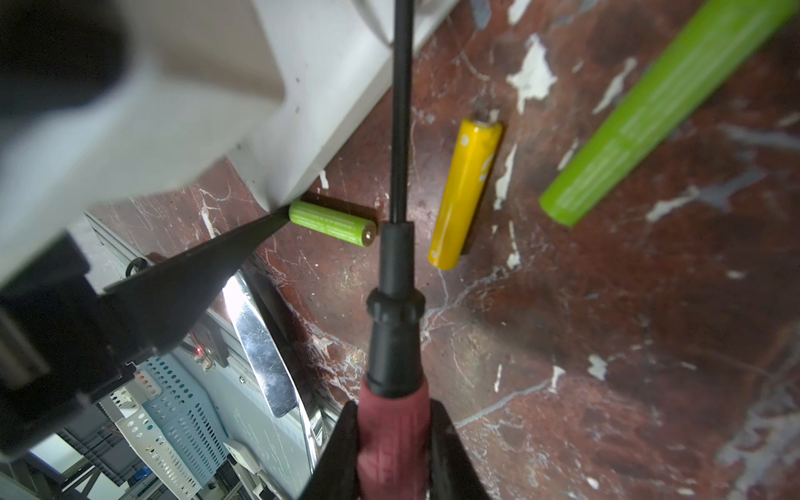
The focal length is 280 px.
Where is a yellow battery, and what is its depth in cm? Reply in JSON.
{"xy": [479, 136], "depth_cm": 7.0}
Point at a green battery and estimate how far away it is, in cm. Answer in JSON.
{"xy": [354, 230], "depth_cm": 10.9}
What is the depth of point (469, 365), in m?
0.119
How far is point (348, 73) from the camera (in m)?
0.075
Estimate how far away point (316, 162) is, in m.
0.104
